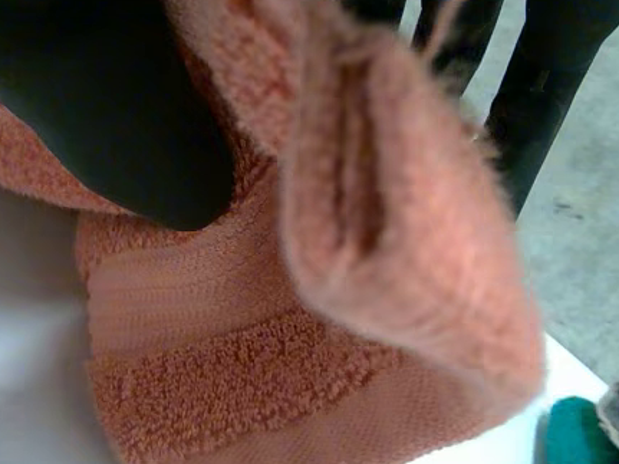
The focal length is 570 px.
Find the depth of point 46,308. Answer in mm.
around 183 mm
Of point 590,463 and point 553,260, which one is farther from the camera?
point 553,260
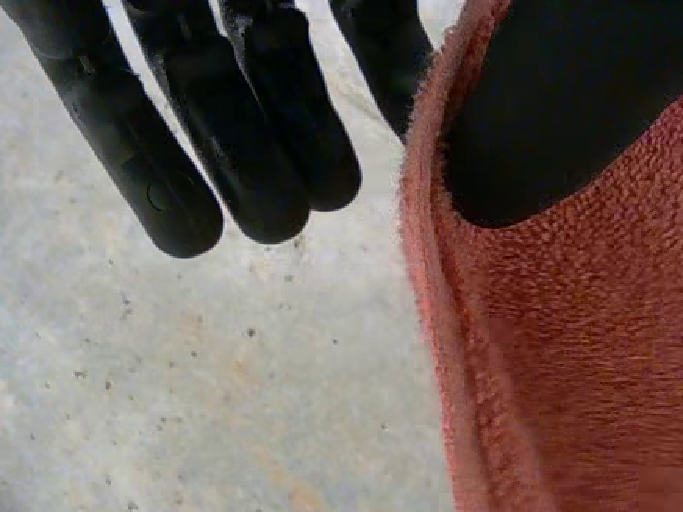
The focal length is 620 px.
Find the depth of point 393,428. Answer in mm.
around 558 mm
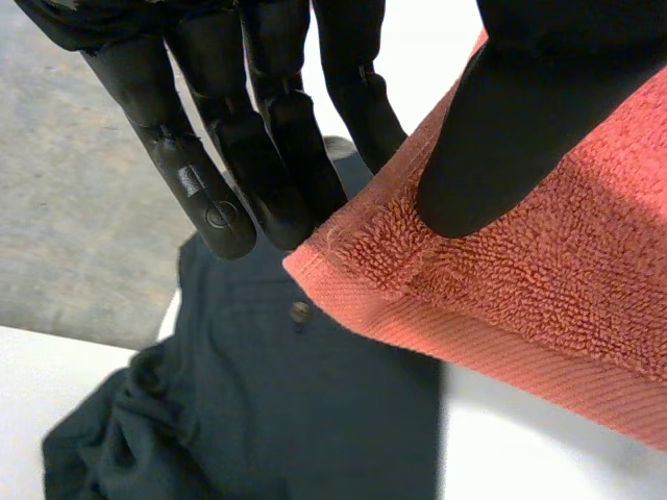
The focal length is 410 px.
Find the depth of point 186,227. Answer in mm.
around 612 mm
